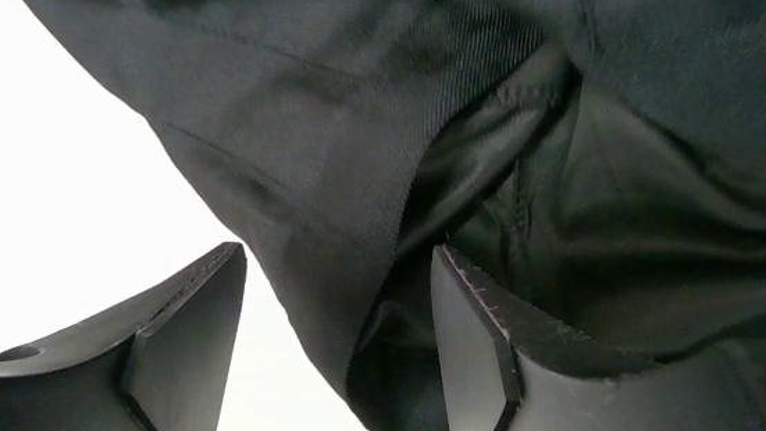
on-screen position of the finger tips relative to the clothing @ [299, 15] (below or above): below
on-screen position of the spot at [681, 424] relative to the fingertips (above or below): below
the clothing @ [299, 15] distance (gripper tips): 7.6 centimeters
